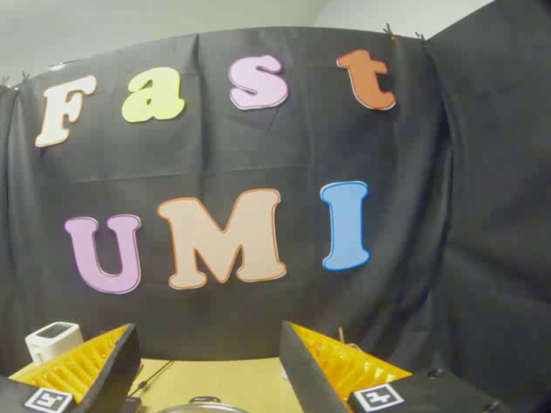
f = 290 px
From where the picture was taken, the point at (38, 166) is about 31.2 inches away.
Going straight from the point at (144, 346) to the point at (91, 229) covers 19.9 inches.
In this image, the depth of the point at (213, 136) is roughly 34.6 inches.
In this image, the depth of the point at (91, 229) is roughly 31.3 inches.
